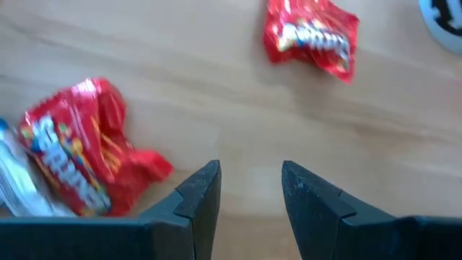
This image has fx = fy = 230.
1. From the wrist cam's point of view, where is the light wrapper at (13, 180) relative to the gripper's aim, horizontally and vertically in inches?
left by 4.8 in / down by 0.3 in
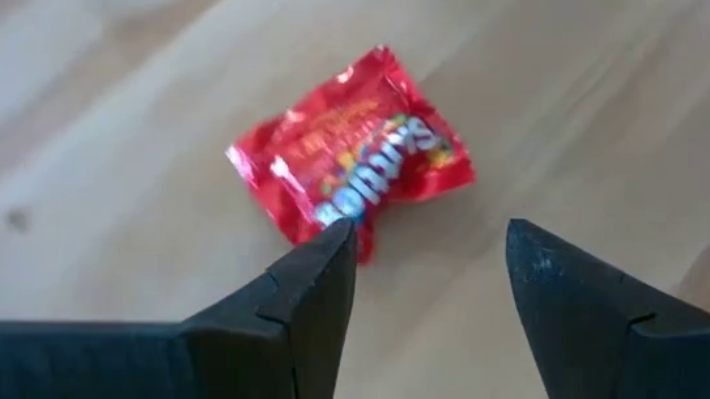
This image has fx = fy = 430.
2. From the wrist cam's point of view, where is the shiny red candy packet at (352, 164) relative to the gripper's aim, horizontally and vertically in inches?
left by 1.1 in / up by 0.1 in
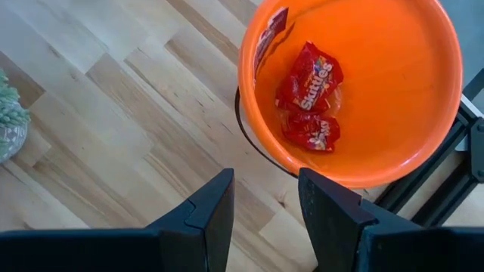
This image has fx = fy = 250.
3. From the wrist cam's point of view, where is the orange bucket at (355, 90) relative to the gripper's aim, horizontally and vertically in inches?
right by 4.5 in / up by 0.2 in
